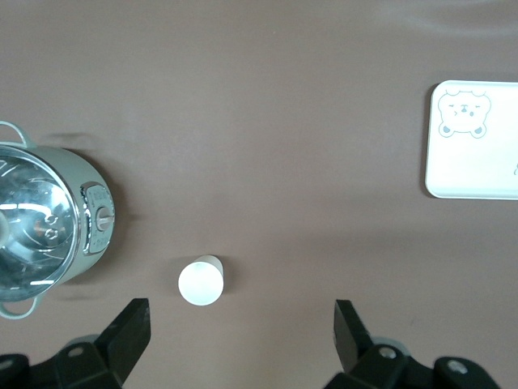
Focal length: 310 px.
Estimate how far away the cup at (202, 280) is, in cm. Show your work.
True size ≈ 7.7 cm
Endpoints: (178, 280), (223, 280)
Apparent size = 223 - 178 = 45 px
Distance = focal length * true size / apparent size = 310 * 7.7 / 45 = 53.0 cm
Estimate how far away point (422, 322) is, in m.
0.63
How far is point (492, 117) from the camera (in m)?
0.60
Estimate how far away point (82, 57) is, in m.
0.58
